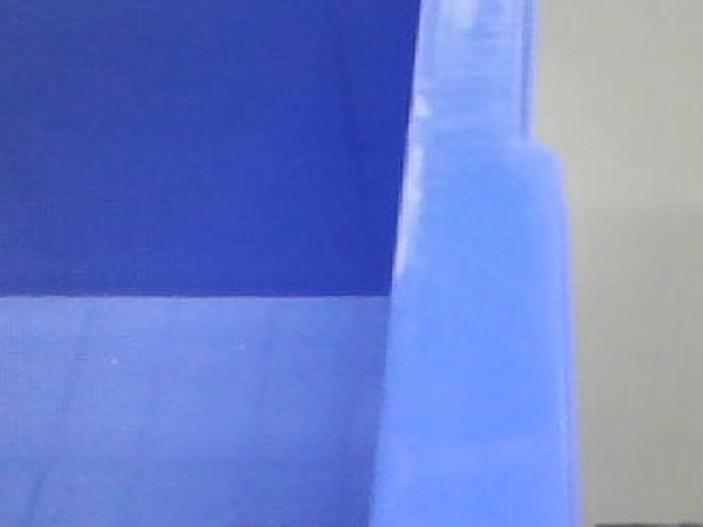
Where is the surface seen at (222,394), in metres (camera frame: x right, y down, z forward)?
(-0.040, 0.041, 0.326)

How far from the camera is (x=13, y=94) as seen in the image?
28.9cm

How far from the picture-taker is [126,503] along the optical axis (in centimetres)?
30.6

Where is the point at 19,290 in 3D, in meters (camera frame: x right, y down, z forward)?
(-0.110, 0.010, 0.361)

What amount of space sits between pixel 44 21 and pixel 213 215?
75 mm

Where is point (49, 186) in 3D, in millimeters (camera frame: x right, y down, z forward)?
(-88, -22, 317)

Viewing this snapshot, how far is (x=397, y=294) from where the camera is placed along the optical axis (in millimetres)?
125

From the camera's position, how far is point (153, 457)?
12.36 inches

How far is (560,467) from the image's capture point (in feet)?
0.350

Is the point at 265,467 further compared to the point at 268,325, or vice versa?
the point at 268,325

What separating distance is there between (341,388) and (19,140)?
0.383 feet

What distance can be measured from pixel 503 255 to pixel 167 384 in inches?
8.79

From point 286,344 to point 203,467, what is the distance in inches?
1.95

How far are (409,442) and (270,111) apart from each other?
7.25 inches

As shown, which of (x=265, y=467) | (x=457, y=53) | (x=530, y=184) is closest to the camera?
(x=530, y=184)

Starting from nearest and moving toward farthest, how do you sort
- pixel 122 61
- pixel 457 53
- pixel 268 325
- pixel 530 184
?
1. pixel 530 184
2. pixel 457 53
3. pixel 122 61
4. pixel 268 325

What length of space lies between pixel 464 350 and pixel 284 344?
0.727ft

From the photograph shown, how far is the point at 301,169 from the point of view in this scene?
298 millimetres

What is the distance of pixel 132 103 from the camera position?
0.288 meters

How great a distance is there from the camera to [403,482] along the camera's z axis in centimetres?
10.9

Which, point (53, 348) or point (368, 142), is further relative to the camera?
point (53, 348)

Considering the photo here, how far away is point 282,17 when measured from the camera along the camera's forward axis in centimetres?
25.8

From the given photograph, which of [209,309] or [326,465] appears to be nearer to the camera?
[326,465]
